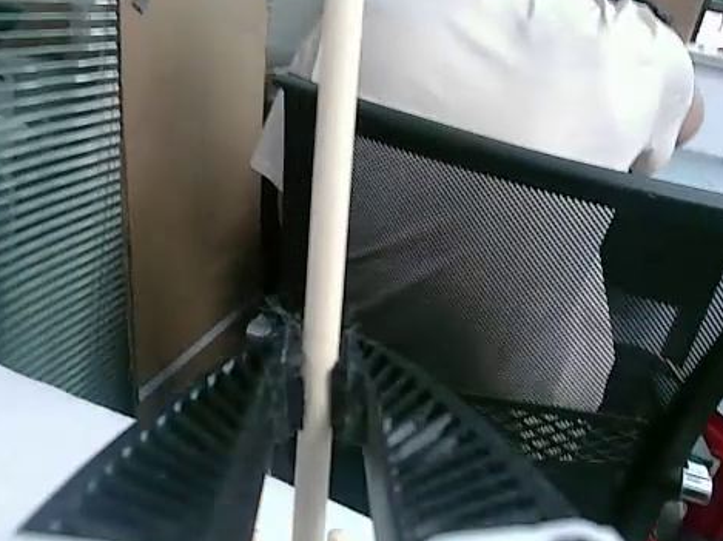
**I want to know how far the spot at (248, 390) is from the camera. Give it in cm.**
Maybe 11.3cm.

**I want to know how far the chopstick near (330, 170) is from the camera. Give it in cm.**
Maybe 12.4cm.

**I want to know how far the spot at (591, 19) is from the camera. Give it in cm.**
Maybe 68.4cm.

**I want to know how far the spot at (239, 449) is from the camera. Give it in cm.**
Maybe 10.0cm.

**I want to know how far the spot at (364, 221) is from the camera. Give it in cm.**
Maybe 70.1cm.

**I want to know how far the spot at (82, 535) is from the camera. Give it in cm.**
Maybe 8.2cm.

